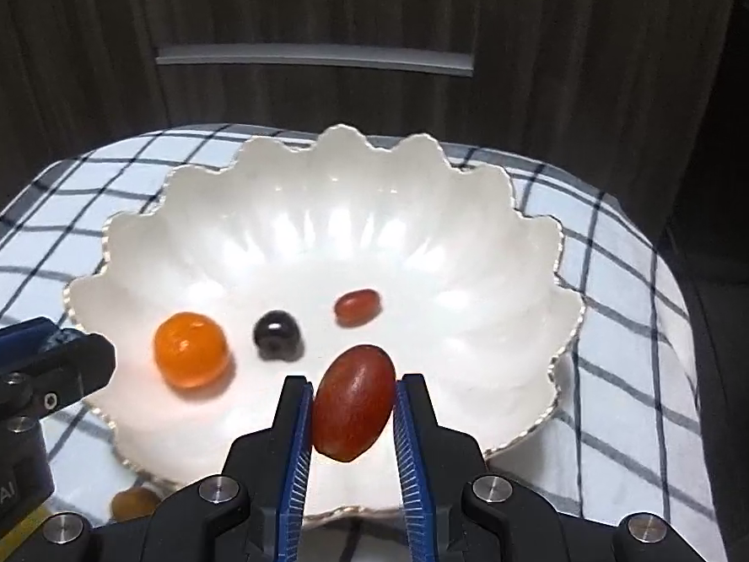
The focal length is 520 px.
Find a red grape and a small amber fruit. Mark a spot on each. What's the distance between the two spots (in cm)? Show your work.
Red grape: pixel (354, 401), depth ≈ 11.3 cm
Small amber fruit: pixel (132, 505), depth ≈ 21.5 cm
Offset across the image ≈ 14.0 cm
Depth offset = 21.5 - 11.3 = 10.2 cm
Total distance = sqrt(offset across the image^2 + depth offset^2) = sqrt(14.0^2 + 10.2^2) = 17.3 cm
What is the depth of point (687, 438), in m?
0.240
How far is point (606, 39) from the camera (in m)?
0.693
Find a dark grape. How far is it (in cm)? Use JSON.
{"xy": [276, 333], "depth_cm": 29.1}
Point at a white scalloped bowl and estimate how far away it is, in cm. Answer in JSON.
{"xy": [430, 209], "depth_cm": 35.6}
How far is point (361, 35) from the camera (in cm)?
79.4
